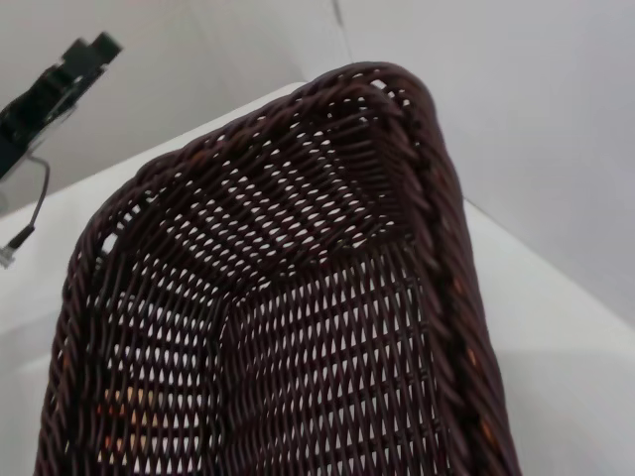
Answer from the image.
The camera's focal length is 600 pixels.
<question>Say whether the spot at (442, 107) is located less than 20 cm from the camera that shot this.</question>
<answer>no</answer>
